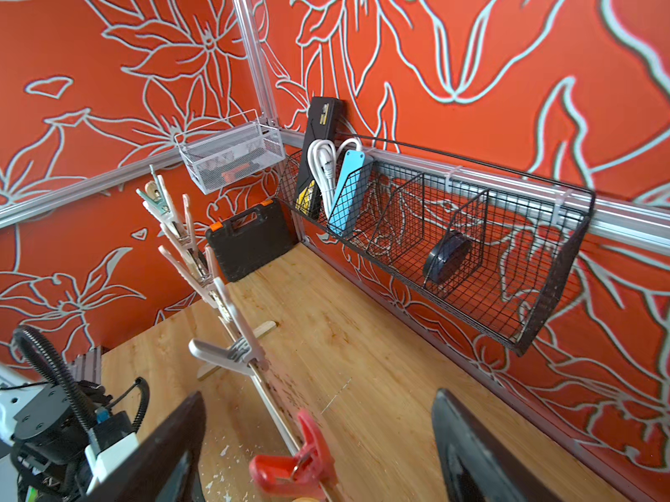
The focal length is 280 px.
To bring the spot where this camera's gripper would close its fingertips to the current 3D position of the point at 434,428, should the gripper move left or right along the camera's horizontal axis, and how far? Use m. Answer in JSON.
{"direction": "right", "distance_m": 0.039}

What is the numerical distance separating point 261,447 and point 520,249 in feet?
1.88

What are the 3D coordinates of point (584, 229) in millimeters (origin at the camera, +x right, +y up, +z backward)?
(277, 22, -328)

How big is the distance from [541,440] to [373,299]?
1.400ft

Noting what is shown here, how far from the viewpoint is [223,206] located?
91.7cm

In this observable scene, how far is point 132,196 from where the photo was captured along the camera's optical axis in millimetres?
747

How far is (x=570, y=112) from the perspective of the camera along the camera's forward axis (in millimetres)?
320

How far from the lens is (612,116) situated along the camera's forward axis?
0.30 metres

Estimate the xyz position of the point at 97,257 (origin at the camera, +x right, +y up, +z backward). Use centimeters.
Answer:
(-66.5, -1.8, -75.1)

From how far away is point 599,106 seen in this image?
301 millimetres

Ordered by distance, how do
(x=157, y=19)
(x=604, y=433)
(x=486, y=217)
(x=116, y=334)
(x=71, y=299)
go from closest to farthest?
(x=486, y=217) → (x=604, y=433) → (x=157, y=19) → (x=71, y=299) → (x=116, y=334)

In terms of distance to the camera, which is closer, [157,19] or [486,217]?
[486,217]

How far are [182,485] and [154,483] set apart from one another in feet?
0.06

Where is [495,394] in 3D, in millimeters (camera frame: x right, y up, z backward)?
(325, -272, -599)

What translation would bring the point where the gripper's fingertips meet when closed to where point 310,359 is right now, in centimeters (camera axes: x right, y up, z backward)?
(-5.8, -20.0, -59.7)

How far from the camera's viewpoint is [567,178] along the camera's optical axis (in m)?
0.35

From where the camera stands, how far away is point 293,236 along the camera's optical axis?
1083mm

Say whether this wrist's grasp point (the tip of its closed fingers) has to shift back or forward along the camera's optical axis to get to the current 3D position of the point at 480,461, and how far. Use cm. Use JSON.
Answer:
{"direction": "back", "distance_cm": 2.0}

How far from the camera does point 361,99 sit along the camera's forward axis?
0.56 metres

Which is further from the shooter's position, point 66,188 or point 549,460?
point 66,188

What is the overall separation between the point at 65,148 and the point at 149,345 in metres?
0.53

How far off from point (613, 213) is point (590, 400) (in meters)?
0.31

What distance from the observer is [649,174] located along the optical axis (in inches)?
11.65

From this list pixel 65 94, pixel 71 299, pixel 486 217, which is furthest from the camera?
pixel 71 299

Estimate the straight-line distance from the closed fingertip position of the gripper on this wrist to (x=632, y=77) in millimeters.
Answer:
390

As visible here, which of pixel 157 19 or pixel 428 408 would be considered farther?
pixel 157 19

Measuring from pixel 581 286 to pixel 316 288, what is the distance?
0.63 m
